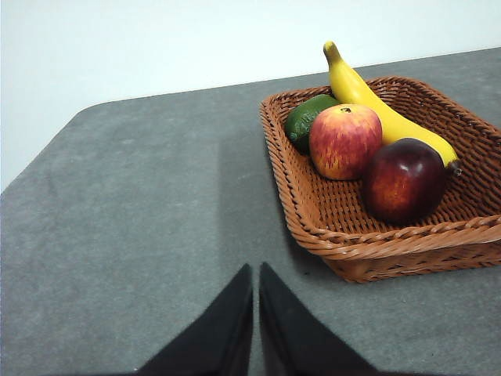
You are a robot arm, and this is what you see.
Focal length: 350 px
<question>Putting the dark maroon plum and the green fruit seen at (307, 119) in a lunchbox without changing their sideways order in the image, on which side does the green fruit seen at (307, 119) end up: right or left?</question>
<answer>left</answer>
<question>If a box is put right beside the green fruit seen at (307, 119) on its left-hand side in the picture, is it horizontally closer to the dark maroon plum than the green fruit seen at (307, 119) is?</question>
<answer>no</answer>
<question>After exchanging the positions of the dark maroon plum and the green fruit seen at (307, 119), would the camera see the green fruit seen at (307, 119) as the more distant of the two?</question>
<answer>no</answer>
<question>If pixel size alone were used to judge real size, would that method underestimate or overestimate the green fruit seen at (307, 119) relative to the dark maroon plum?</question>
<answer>underestimate</answer>
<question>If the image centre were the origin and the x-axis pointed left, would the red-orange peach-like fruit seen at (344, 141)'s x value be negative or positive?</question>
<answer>negative</answer>
